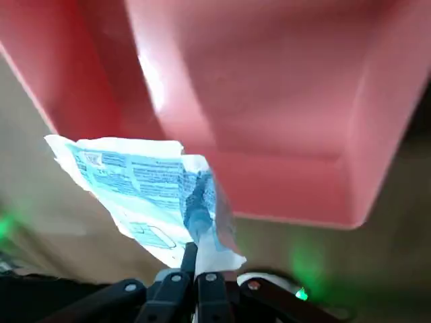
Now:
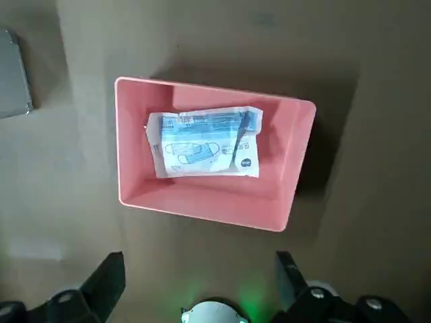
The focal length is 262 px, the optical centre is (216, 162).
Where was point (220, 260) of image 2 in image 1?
[262, 233]
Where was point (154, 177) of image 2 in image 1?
hidden
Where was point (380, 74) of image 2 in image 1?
out of view
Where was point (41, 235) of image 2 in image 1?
[55, 214]
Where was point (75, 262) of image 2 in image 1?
[100, 236]
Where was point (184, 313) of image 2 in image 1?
hidden
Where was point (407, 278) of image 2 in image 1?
out of view
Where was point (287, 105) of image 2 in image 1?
out of view
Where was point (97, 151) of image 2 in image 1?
hidden
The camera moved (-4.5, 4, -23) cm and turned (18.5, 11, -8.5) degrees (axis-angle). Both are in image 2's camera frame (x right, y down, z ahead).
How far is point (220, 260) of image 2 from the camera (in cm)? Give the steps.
Same point in image 1: (262, 233)
Lens distortion: small
Without the rotation = (262, 233) rotated by (-18.5, -11, 8.5) degrees = (195, 338)
Parallax in y = 338 - 260 = 78 px
Pixels from centre = 338 - 162 = 176 px
Depth = (focal length * move down - pixels from centre * move ahead) / parallax = (262 * 4 - 176 * (-23)) / 78 = (1048 - (-4048)) / 78 = 5096 / 78 = 65.3 cm
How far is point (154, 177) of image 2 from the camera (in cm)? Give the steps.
Same point in image 1: hidden, so can't triangulate
Depth ~ 59.4 cm
